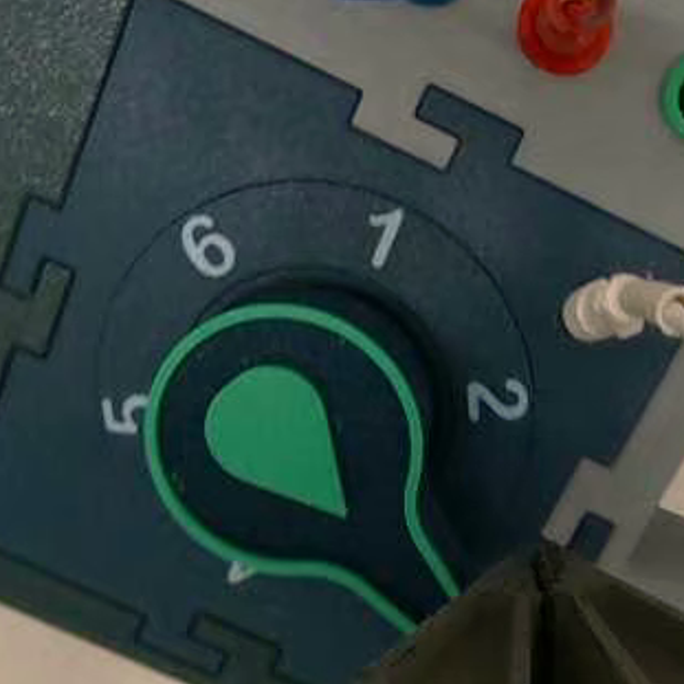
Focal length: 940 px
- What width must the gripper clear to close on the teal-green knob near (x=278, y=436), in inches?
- 1.6 inches.
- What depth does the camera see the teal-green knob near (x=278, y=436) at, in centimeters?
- 13.5 centimeters.
